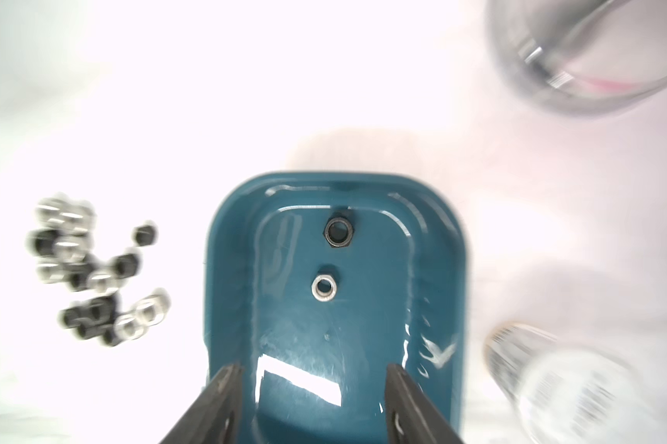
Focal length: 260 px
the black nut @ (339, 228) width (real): 2 centimeters
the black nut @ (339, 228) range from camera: 22 centimeters
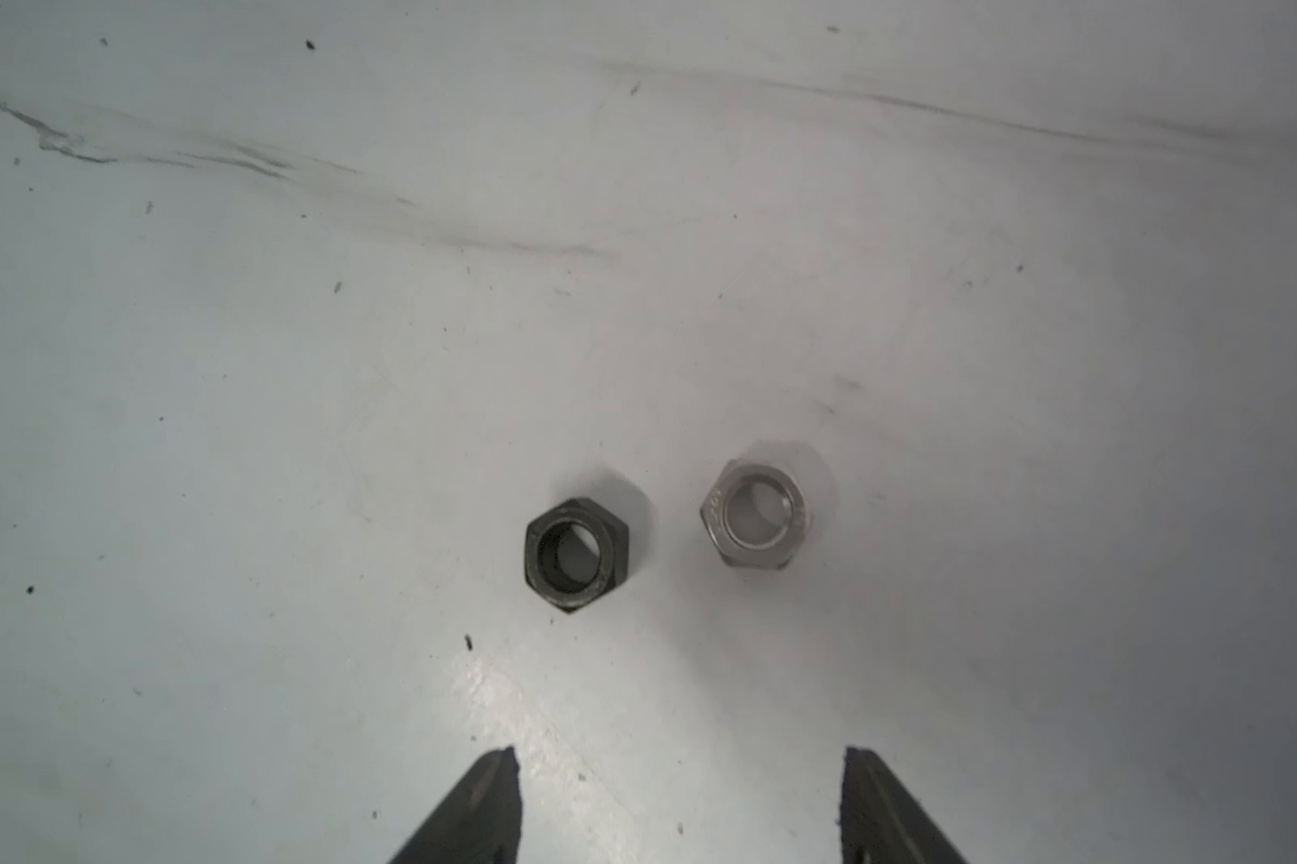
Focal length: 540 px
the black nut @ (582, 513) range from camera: 13 centimeters
